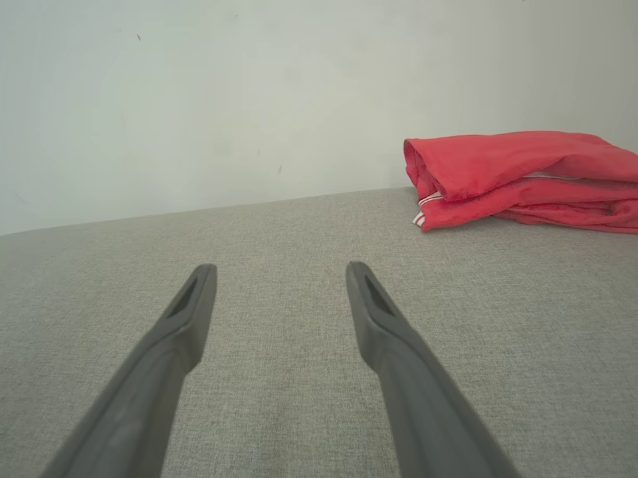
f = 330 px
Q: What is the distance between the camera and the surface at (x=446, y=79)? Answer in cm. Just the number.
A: 55
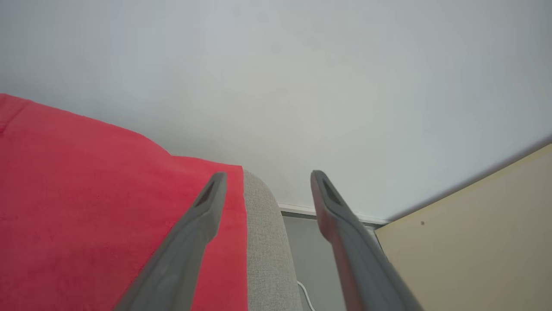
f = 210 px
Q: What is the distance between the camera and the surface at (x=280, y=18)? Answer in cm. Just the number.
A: 28
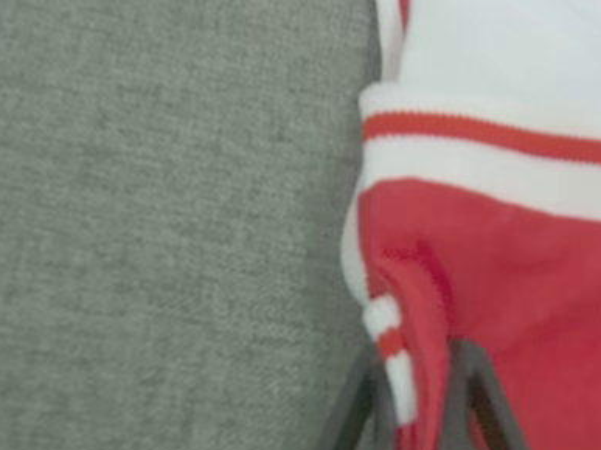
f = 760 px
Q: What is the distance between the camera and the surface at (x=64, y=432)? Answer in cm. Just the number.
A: 10
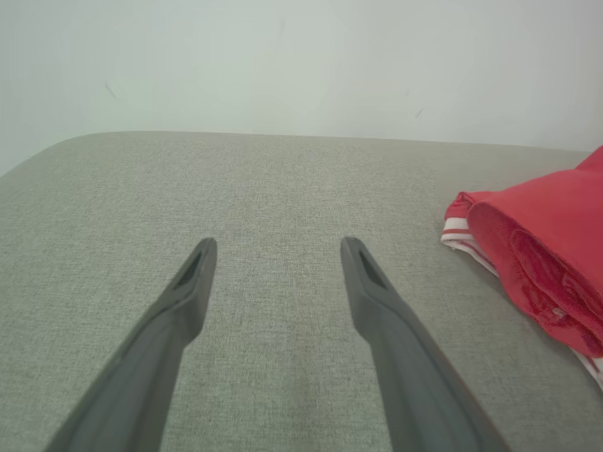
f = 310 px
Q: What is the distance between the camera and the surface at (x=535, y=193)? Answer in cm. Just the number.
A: 24
